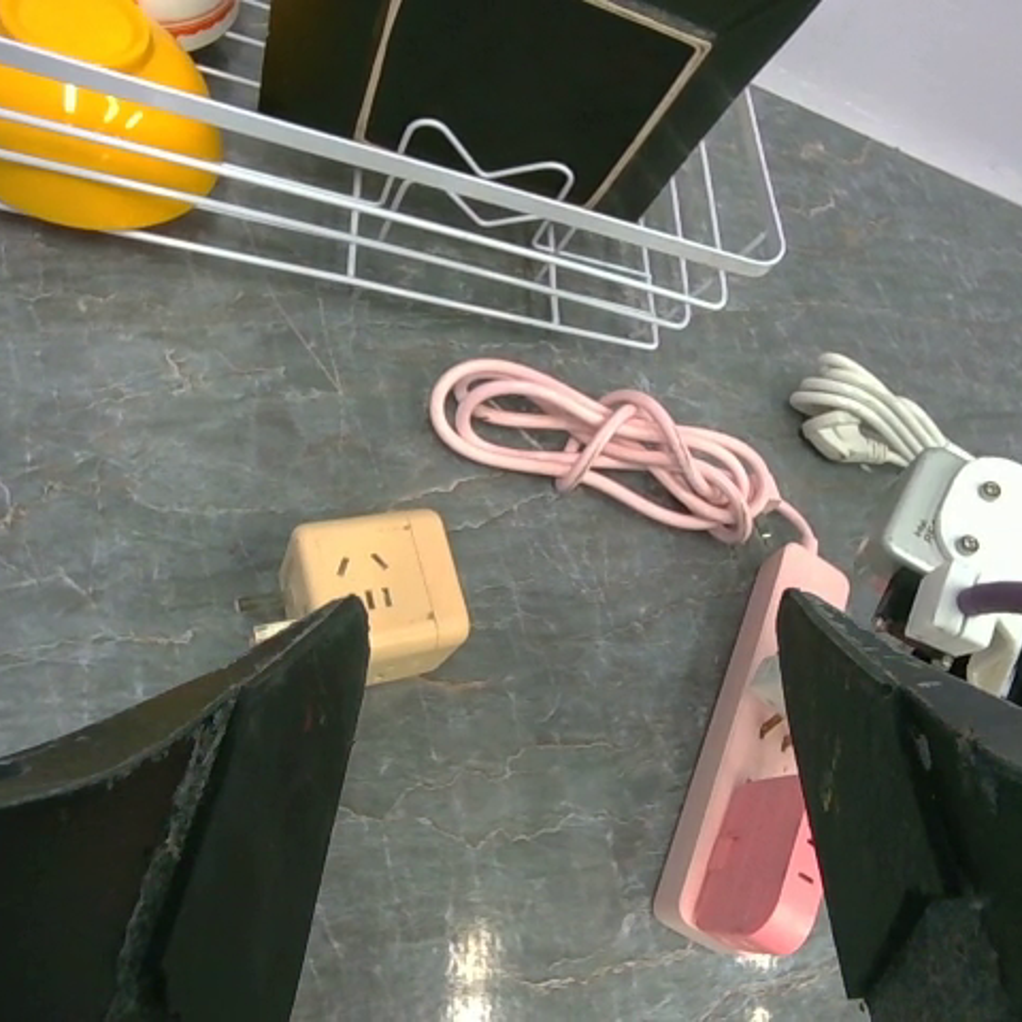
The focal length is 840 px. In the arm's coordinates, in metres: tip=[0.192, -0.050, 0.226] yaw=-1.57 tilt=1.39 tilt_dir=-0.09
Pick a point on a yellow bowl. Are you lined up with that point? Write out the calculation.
Yellow bowl: at (107, 33)
Where the gripper would land if it went straight down: (343, 801)
Error right in the image: about -0.144 m
Error up in the image: about 0.269 m
Image right, in the arm's axes = (cos(yaw), sin(yaw)) = (cos(-1.57), sin(-1.57)) = (0.001, -1.000)
Image up, in the arm's axes = (-sin(yaw), cos(yaw)) = (1.000, 0.001)
Move = error right * image right + error up * image up = -0.144 * (0.001, -1.000) + 0.269 * (1.000, 0.001) = (0.269, 0.144) m
New position = tip + move = (0.192, -0.050) + (0.269, 0.144) = (0.461, 0.094) m
Distance to move = sqrt(0.269^2 + 0.144^2) = 0.305 m
Lined up (within 0.02 m)? 0.305 >= 0.02, so no
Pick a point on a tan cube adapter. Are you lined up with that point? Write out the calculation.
Tan cube adapter: at (390, 558)
Where the gripper would land if it went straight down: (343, 801)
Error right in the image: about -0.003 m
Error up in the image: about 0.079 m
Image right, in the arm's axes = (cos(yaw), sin(yaw)) = (cos(-1.57), sin(-1.57)) = (0.001, -1.000)
Image up, in the arm's axes = (-sin(yaw), cos(yaw)) = (1.000, 0.001)
Move = error right * image right + error up * image up = -0.003 * (0.001, -1.000) + 0.079 * (1.000, 0.001) = (0.079, 0.003) m
New position = tip + move = (0.192, -0.050) + (0.079, 0.003) = (0.271, -0.047) m
Distance to move = sqrt(0.079^2 + 0.003^2) = 0.079 m
Lined up (within 0.02 m)? 0.079 >= 0.02, so no
